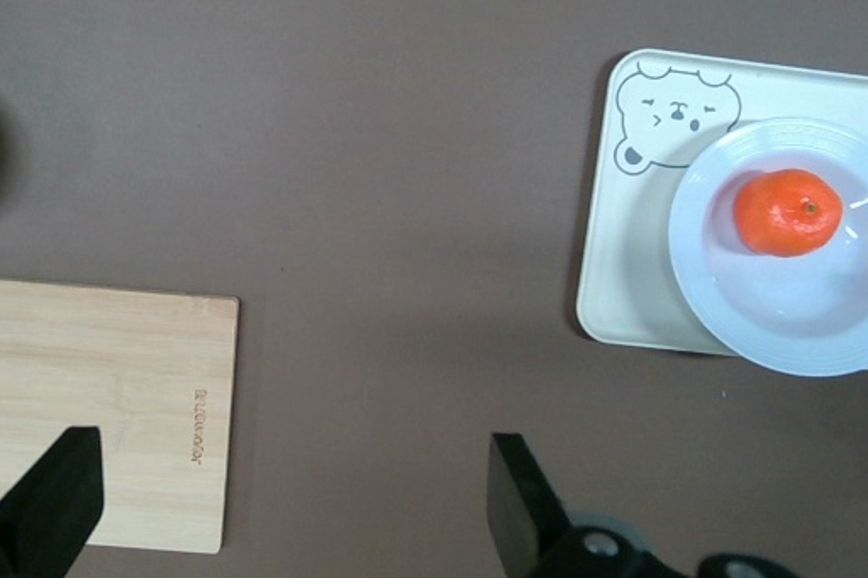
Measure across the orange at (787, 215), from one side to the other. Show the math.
Real size ~ 7.5 cm
Edges: (787, 170), (787, 256)
Apparent size = 256 - 170 = 86 px
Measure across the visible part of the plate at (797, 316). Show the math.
Real size ~ 22.6 cm
Edges: (771, 119), (771, 368)
Apparent size = 368 - 119 = 249 px
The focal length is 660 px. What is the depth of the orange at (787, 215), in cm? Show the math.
Depth = focal length * real size / apparent size = 660 * 7.5 / 86 = 57.6 cm
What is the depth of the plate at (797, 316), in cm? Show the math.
Depth = focal length * real size / apparent size = 660 * 22.6 / 249 = 59.9 cm
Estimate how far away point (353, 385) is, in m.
0.607
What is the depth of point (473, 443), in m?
0.614
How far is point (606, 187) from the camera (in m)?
0.594
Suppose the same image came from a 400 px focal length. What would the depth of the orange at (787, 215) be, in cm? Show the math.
Depth = focal length * real size / apparent size = 400 * 7.5 / 86 = 34.9 cm
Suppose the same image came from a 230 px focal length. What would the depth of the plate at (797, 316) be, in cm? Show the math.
Depth = focal length * real size / apparent size = 230 * 22.6 / 249 = 20.9 cm
